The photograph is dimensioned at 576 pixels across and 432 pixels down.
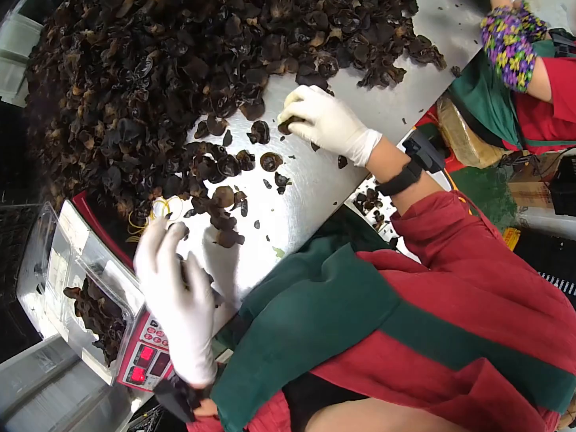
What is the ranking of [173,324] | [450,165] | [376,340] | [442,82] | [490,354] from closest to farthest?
1. [490,354]
2. [376,340]
3. [173,324]
4. [442,82]
5. [450,165]

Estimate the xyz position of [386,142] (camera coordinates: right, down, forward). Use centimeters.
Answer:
(13.6, -10.3, 30.7)

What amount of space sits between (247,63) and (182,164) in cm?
19.5

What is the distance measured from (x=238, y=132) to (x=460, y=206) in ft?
1.143

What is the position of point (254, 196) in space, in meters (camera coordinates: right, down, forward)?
(-0.053, -0.031, 0.377)

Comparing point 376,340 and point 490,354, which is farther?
point 376,340

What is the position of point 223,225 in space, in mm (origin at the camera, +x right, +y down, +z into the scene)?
(-100, 15, 371)

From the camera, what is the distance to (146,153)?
33.3 centimetres

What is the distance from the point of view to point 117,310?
0.780ft

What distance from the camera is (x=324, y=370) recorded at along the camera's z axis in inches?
6.44

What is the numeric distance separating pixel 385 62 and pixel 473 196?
1407 mm

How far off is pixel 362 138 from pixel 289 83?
172mm

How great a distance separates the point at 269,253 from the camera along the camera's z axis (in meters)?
0.385

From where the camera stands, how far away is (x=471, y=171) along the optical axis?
48.83 inches

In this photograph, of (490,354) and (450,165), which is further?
(450,165)

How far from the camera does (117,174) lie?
0.317 m

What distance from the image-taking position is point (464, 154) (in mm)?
660

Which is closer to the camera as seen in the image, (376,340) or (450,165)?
(376,340)

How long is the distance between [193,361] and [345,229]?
300mm

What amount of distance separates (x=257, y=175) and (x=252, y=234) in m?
0.093

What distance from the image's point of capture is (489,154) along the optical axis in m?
0.594

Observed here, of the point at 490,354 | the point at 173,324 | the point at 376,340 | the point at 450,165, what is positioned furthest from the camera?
the point at 450,165

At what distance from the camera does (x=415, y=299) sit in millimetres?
171
